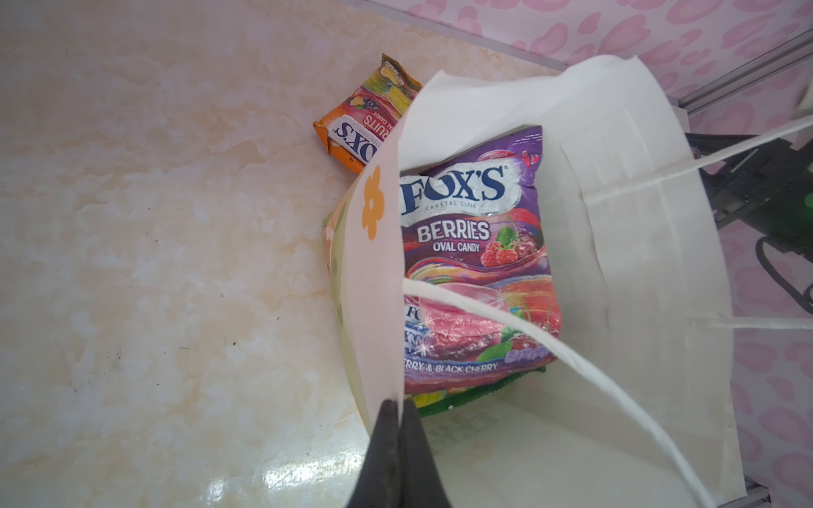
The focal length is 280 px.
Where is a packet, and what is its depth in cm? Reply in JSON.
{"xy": [354, 129], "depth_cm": 32.7}
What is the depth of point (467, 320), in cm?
16.6
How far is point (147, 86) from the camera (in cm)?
29.2
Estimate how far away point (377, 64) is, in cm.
38.0
